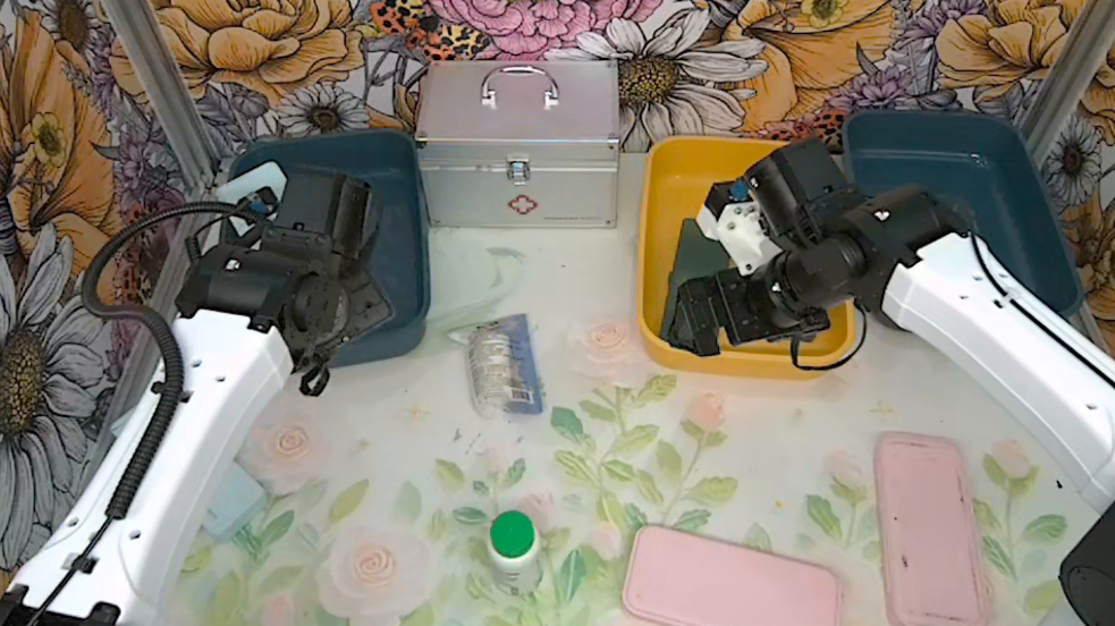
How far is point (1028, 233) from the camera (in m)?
1.138
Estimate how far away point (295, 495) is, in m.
0.920
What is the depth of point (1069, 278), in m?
1.028
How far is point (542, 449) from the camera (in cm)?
95.3
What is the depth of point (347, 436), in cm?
96.8
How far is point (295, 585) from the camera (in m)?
0.863
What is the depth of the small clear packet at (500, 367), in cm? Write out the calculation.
Real size ≈ 12.2 cm
Edge pixels: (486, 319), (515, 415)
Size in pixels = √((515 - 486)² + (415 - 319)²) = 100 px
Focal length ≈ 860 px
Depth = focal length · real size / size in pixels = 860 · 12.2 / 100 = 104.9 cm
